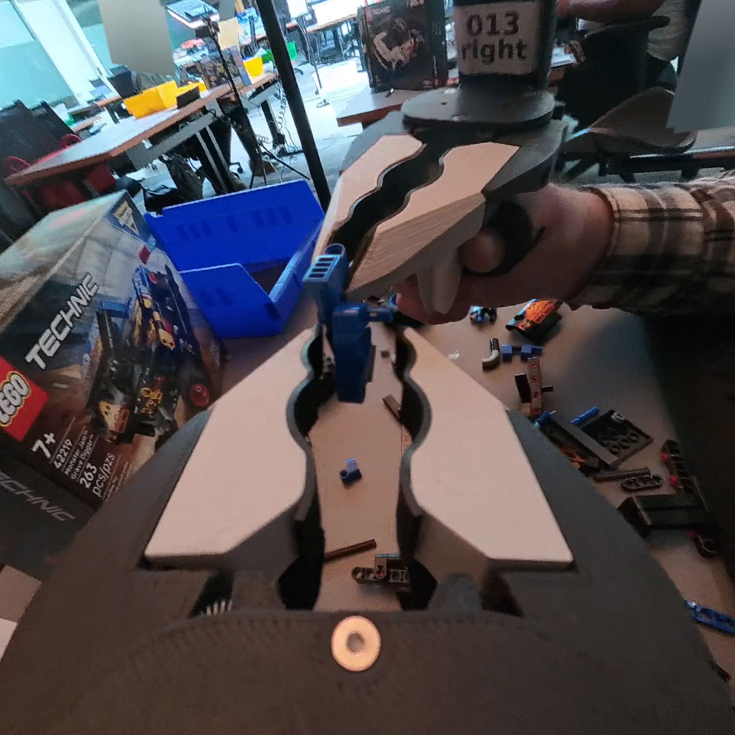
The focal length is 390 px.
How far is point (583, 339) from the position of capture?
34.4cm

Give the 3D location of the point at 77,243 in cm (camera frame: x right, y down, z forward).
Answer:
(-19.2, -8.2, 25.4)

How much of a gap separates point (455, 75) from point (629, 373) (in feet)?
5.007

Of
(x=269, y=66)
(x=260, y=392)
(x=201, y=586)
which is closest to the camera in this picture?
(x=201, y=586)

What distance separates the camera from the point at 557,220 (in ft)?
0.698

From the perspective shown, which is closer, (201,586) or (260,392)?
(201,586)

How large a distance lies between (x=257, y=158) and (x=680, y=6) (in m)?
2.579

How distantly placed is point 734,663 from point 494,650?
22.7 centimetres

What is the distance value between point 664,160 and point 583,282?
0.919ft

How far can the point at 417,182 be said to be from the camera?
0.177 metres

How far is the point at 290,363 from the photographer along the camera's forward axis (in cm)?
11.1

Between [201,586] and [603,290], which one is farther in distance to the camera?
[603,290]

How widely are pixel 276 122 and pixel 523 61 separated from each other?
13.851 feet

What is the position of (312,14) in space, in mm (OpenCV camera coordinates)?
(-679, -4286, 4773)

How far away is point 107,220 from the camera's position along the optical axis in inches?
11.58

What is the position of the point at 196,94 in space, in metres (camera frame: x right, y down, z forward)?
(-1.001, -1.586, 2.265)

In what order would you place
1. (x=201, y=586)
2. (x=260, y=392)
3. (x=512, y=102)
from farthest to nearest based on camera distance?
1. (x=512, y=102)
2. (x=260, y=392)
3. (x=201, y=586)

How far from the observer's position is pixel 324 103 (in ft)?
14.240

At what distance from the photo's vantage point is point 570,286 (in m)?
0.253

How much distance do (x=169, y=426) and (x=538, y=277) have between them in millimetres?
276

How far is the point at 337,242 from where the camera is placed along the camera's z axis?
138mm

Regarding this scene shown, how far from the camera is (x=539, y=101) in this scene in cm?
18.4
